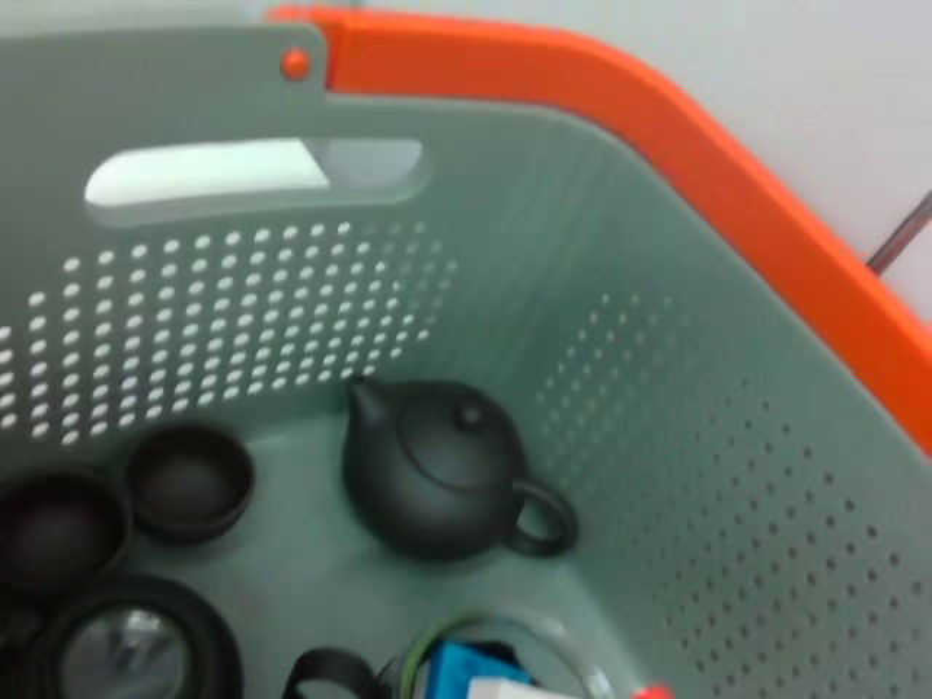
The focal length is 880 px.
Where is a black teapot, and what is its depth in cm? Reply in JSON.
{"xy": [439, 481], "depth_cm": 35.1}
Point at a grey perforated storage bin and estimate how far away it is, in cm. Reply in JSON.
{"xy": [548, 265], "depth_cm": 36.0}
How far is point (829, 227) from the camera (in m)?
0.307
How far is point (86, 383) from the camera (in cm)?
31.1
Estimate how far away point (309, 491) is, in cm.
38.2
